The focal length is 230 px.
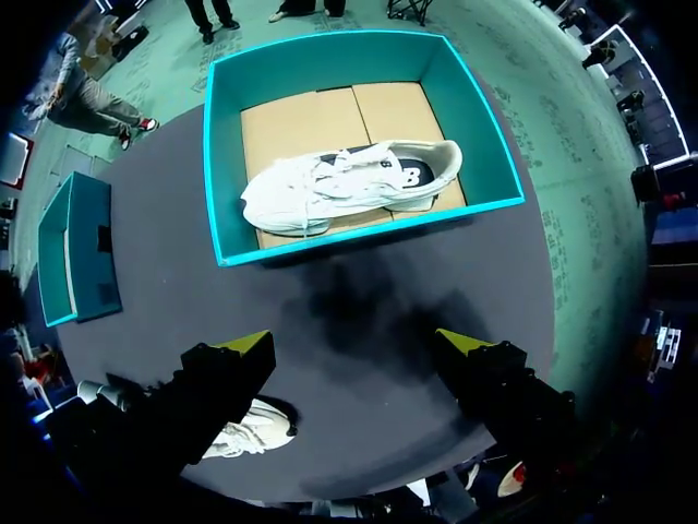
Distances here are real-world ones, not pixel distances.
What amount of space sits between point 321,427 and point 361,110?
0.58 metres

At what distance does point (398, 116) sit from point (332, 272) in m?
0.30

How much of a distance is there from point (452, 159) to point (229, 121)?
1.040 ft

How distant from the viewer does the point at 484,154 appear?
281mm

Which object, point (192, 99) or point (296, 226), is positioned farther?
point (192, 99)

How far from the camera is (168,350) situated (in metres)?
0.31

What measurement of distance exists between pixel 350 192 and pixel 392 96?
0.26 metres

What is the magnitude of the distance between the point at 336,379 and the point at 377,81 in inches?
21.17

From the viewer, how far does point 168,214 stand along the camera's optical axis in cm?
32.5

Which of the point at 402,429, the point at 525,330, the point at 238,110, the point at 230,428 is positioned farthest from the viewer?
the point at 525,330

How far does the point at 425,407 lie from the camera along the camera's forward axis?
0.35m

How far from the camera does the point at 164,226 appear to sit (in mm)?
323

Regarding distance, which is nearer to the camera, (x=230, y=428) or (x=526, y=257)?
(x=230, y=428)

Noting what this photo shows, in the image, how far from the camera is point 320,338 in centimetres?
34.2

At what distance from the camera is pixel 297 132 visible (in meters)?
0.34

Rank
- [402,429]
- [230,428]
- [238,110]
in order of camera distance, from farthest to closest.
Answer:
1. [402,429]
2. [238,110]
3. [230,428]

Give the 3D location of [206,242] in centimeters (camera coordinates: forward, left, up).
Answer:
(33.2, 24.6, 1.4)

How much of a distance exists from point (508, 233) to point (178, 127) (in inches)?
28.13

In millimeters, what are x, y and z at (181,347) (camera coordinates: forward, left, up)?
(317, 322, -180)

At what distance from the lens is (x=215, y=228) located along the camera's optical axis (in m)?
0.20

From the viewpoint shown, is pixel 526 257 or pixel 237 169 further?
pixel 526 257

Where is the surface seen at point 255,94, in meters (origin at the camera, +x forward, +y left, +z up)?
(0.304, 0.168, 0.269)

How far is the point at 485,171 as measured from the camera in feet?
0.96
